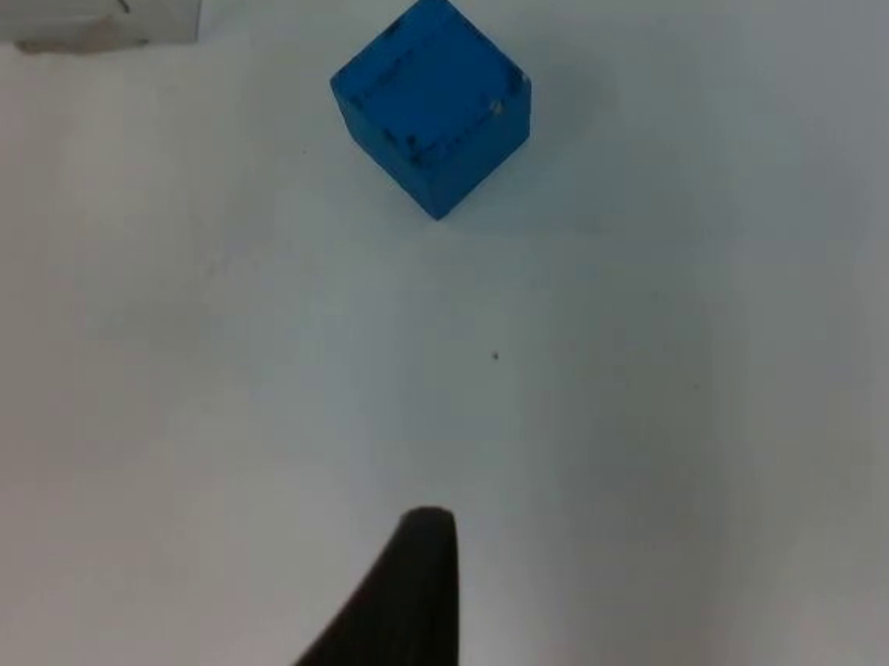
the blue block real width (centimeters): 6.5
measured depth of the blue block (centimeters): 32.1
